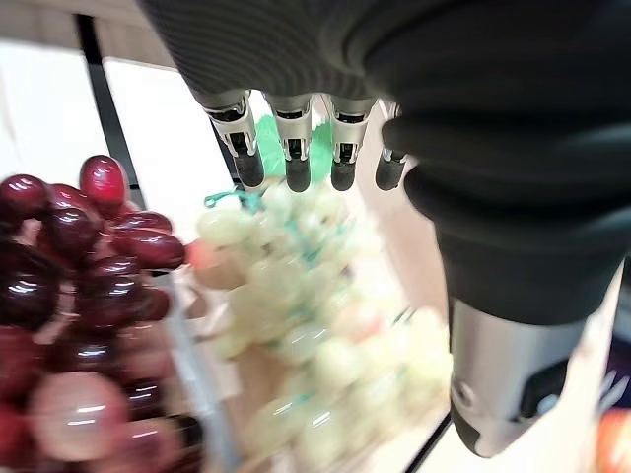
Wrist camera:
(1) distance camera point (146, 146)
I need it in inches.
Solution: around 7.5 in
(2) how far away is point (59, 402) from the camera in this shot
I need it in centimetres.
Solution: around 10.2 cm
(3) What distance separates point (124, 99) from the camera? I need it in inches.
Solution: around 7.5 in
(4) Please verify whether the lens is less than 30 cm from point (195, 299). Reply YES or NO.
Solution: YES
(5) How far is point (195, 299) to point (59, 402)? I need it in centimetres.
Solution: around 7.5 cm
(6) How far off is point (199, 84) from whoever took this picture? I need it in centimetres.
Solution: around 8.3 cm
